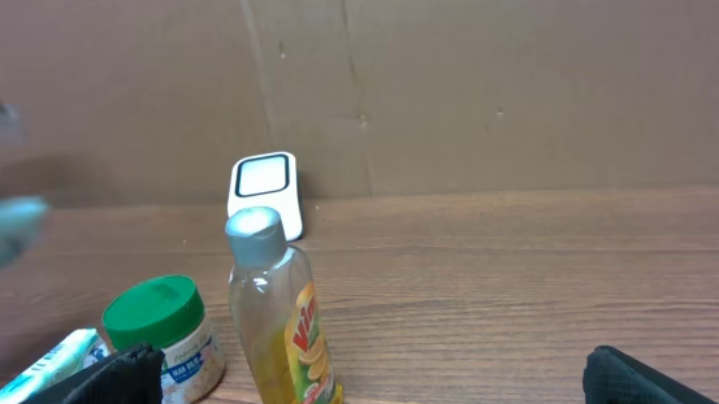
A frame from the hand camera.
Q1. whats the distance gripper tips -> the teal packet at (x=79, y=351)
I need it in cm. Digits only.
A1. 30.2

